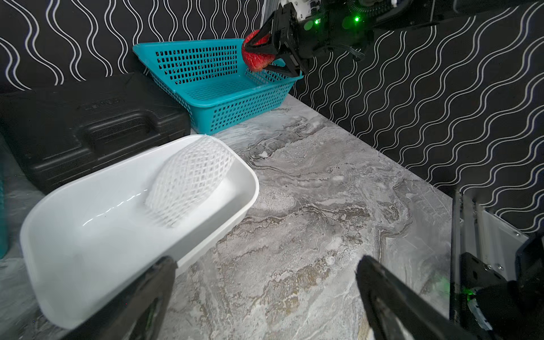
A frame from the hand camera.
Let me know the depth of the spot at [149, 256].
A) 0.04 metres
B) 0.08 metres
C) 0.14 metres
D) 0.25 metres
D
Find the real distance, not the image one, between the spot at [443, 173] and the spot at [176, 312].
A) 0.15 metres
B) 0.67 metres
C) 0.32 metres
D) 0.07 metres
B
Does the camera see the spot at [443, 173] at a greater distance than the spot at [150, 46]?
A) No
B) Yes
B
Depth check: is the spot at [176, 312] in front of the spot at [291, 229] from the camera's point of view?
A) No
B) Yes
B
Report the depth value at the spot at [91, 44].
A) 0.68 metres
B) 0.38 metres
B
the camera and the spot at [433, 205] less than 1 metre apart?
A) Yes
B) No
A
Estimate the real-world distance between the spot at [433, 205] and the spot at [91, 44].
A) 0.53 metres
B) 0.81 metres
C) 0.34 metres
B
